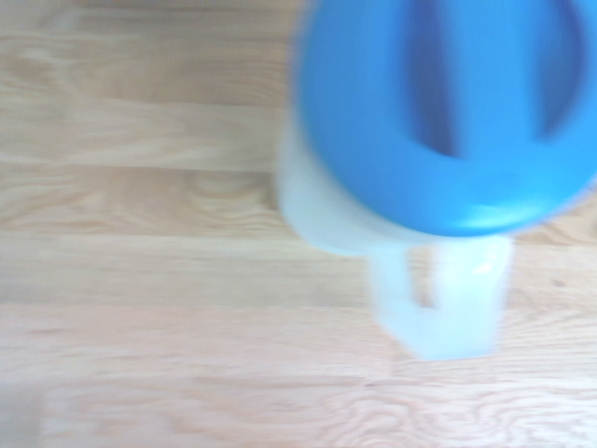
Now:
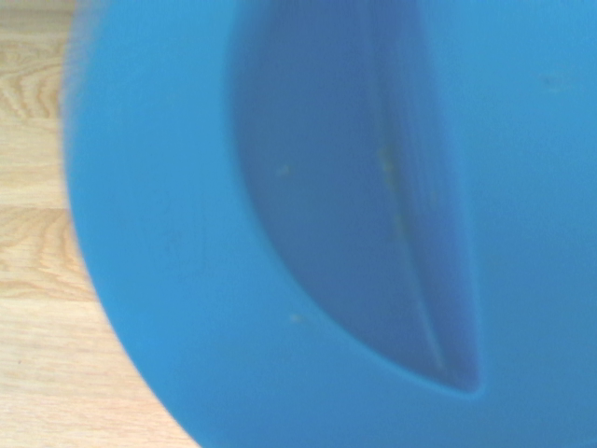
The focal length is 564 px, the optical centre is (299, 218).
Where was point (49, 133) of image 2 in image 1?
[113, 110]
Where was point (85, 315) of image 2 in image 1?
[146, 246]
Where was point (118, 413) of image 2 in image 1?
[173, 317]
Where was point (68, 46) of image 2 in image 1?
[125, 43]
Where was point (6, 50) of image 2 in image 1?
[76, 47]
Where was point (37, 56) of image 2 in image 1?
[102, 51]
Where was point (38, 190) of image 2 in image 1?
[106, 153]
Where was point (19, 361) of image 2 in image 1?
[96, 281]
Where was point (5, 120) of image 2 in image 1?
[78, 100]
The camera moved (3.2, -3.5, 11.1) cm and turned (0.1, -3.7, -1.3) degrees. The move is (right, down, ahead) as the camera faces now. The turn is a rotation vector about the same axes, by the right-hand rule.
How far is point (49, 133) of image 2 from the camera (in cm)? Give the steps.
Match in image 1: (113, 110)
Lens distortion: small
Corrected for the turn = (113, 110) rotated by (-0.1, 3.7, 1.3) degrees = (155, 109)
Shift in x = 155 − 49 = 106 px
Pixels from centre = 155 − 299 = -144 px
Depth = (focal length × move right − pixels from centre × move ahead) / shift = (564 × 3.2 − (-144) × 11.1) / 106 = (1804.8 − (-1598.4)) / 106 = 3403.2 / 106 = 32.1 cm
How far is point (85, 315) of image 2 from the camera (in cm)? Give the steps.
Match in image 1: (146, 246)
Lens distortion: small
Corrected for the turn = (146, 246) rotated by (-0.1, 3.7, 1.3) degrees = (184, 244)
Shift in x = 184 − 85 = 99 px
Pixels from centre = 184 − 299 = -115 px
Depth = (focal length × move right − pixels from centre × move ahead) / shift = (564 × 3.2 − (-115) × 11.1) / 99 = (1804.8 − (-1276.5)) / 99 = 3081.3 / 99 = 31.1 cm
